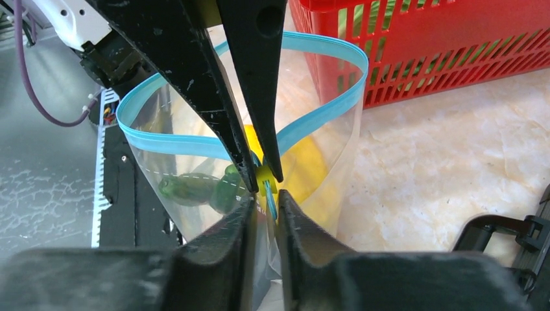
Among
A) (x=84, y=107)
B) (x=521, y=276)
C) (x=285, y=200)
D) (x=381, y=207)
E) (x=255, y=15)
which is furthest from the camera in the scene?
(x=84, y=107)

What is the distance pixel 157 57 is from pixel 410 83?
39.7 centimetres

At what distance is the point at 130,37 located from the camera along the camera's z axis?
7.0 centimetres

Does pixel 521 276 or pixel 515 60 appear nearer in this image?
pixel 521 276

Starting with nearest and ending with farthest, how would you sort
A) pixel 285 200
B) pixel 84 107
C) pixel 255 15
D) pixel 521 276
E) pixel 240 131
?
1. pixel 255 15
2. pixel 240 131
3. pixel 285 200
4. pixel 521 276
5. pixel 84 107

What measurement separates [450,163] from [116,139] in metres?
0.526

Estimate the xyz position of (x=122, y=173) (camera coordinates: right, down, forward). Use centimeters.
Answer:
(-24.3, 2.5, 44.5)

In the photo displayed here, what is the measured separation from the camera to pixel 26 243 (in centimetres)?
41.1

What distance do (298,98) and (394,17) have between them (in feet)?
0.726

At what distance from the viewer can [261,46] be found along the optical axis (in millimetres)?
82

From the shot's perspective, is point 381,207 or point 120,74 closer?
point 381,207

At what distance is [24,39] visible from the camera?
64.2cm

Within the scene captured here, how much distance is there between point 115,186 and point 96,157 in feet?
0.247

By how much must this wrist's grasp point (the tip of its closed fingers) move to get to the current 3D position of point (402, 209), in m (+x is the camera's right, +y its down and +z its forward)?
(0.173, 0.049, 0.222)

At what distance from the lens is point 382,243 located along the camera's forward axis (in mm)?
355

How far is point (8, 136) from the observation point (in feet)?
1.690

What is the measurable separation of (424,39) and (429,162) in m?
0.172

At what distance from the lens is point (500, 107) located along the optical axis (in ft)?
1.371

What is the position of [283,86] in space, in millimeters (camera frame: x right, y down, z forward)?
(14, -124, 490)

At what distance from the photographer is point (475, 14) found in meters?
0.286

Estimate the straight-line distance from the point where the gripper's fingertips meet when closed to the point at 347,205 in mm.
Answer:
259

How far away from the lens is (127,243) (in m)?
0.393

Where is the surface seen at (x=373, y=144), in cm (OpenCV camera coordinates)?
(14.7, -1.9, 41.7)

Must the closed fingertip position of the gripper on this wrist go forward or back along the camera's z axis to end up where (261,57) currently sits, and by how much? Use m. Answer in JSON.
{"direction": "back", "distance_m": 0.064}

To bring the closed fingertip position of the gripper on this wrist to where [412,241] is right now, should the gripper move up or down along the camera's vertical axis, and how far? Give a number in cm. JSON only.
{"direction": "down", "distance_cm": 8.6}

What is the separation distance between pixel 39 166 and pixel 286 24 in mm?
518

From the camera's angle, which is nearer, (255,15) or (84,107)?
(255,15)
